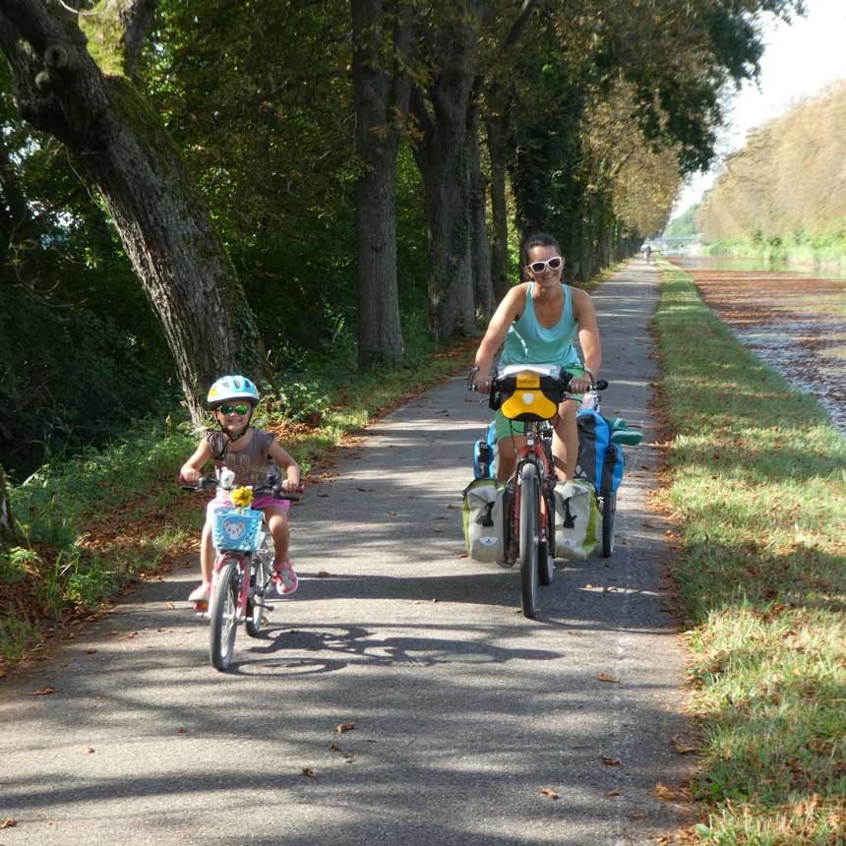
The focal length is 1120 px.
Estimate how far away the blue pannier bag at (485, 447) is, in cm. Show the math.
Edges: (490, 422), (490, 478)
Actual size: about 34.6 cm
Size in pixels = 478 - 422 = 56 px
Distance = focal length * actual size / size in pixels = 1120 * 34.6 / 56 = 692.0 cm
